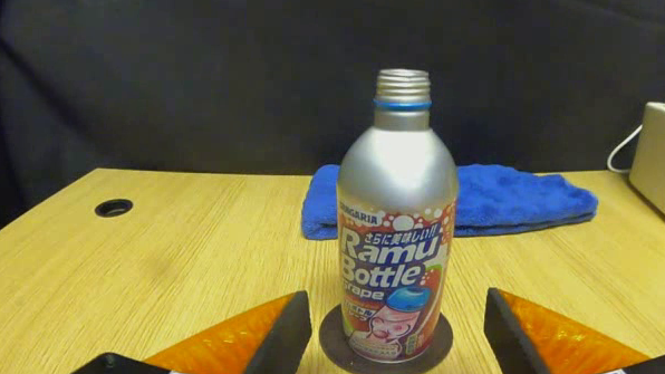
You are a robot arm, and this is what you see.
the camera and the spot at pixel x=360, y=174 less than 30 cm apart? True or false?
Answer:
True.
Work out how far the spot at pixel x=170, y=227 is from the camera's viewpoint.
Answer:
35.8 cm.
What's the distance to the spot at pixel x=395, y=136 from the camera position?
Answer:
13.8 cm.
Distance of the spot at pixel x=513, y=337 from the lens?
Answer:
10.3 cm.
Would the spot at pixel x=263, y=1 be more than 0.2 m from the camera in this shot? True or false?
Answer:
True.
